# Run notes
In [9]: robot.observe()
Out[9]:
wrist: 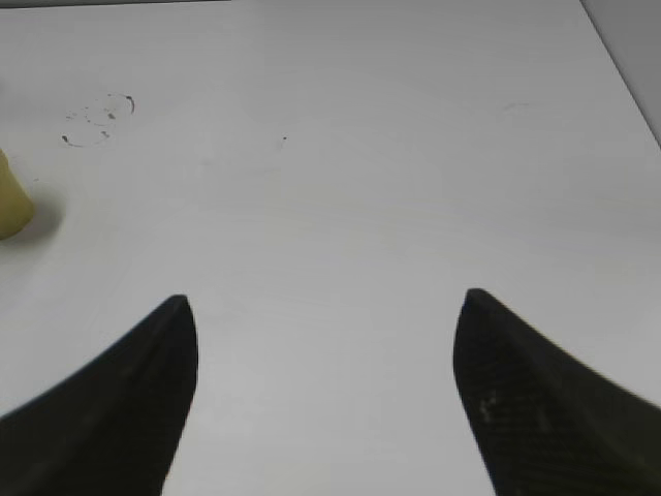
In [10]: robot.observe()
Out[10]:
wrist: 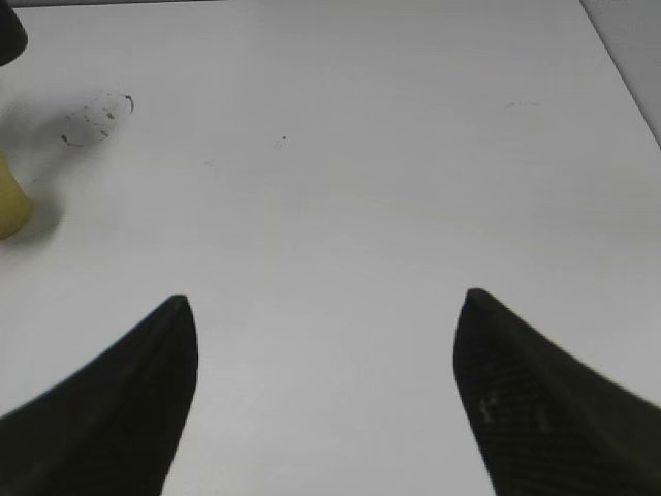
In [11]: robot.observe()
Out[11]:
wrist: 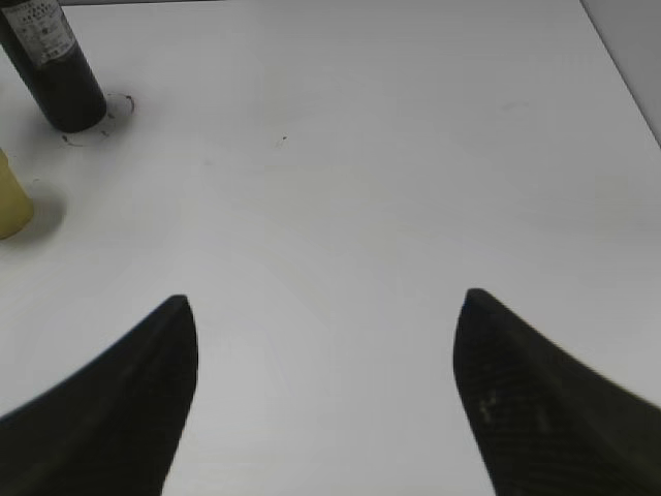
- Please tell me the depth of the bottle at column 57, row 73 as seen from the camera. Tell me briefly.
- Approximately 42.3 cm.
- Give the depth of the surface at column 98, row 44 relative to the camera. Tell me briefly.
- Roughly 57.8 cm from the viewpoint.
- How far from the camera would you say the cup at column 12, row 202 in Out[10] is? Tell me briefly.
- Approximately 40.6 cm.
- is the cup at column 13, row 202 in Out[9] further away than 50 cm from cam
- No.
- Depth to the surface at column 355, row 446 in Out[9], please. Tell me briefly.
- Estimated at 31.5 cm.
